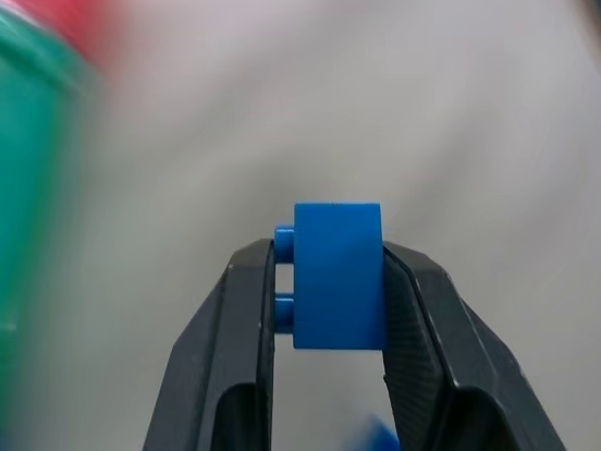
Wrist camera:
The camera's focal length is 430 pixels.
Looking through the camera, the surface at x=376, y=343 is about 3 in away.
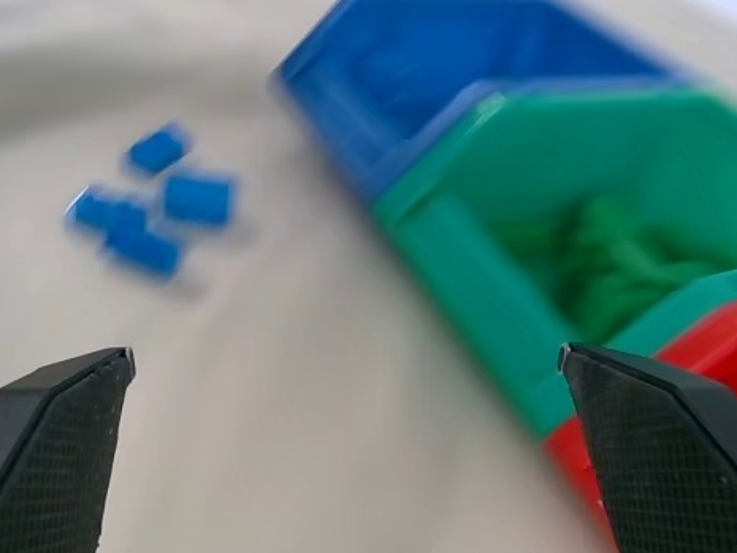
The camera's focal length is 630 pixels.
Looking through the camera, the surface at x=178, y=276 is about 10 in away.
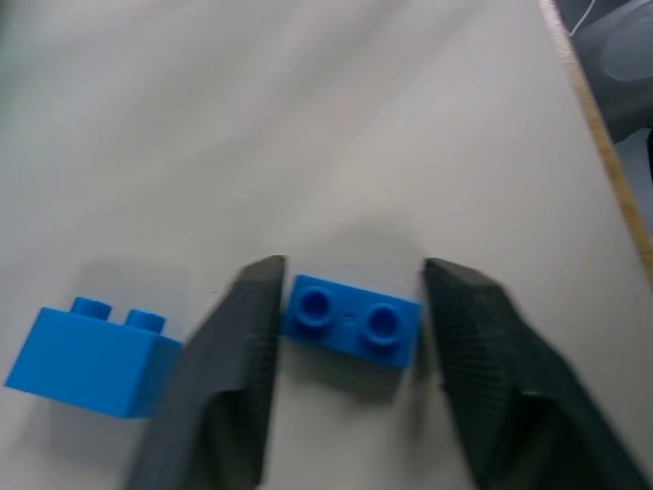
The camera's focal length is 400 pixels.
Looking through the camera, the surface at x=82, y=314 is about 4 in away.
